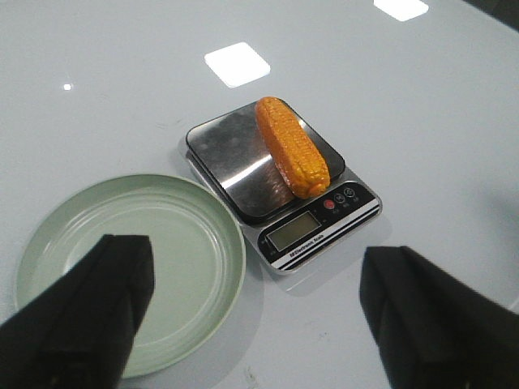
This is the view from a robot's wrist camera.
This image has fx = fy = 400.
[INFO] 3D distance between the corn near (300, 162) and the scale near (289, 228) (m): 0.068
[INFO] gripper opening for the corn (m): 0.043
